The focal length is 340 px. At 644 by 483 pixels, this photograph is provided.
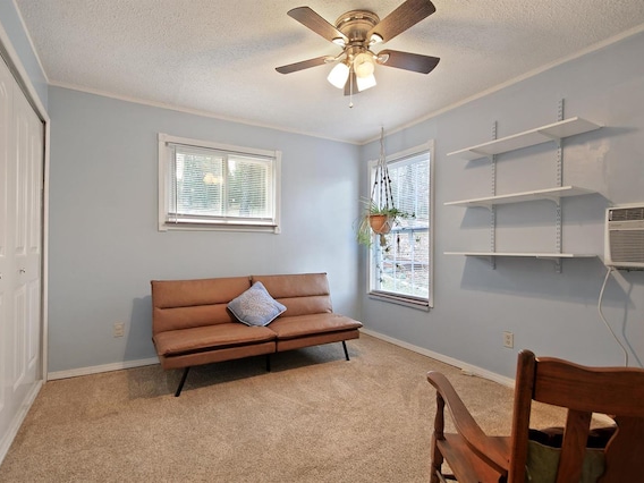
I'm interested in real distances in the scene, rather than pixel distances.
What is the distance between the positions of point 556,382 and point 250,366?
2.74m

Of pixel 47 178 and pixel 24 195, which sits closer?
pixel 24 195

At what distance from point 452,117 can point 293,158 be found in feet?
5.75

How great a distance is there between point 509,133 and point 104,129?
11.5 feet

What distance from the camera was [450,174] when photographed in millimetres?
3386

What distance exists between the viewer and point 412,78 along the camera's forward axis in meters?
2.80

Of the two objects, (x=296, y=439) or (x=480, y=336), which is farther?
(x=480, y=336)

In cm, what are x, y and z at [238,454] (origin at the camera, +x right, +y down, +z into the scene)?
(-46, 117, 185)

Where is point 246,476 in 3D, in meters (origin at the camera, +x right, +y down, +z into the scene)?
(-0.38, 1.17, 1.67)

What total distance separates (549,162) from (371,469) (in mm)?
2450

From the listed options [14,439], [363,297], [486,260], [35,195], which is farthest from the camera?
[363,297]

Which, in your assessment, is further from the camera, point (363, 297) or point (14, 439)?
point (363, 297)

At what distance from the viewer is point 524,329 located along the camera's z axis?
9.18 feet

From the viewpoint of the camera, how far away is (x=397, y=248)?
4.08 m

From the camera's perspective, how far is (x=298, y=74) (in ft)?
8.91

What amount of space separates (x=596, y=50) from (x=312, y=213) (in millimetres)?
2814

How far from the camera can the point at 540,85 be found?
270cm

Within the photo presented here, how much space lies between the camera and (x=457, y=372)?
3.12 metres

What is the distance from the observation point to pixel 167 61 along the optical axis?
2.50 metres

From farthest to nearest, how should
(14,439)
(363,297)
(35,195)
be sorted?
(363,297) → (35,195) → (14,439)

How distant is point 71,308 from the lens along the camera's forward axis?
2.84 metres

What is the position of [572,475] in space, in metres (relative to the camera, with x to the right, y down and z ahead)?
(0.60, 0.56, 0.85)

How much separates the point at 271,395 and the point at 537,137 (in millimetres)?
2752
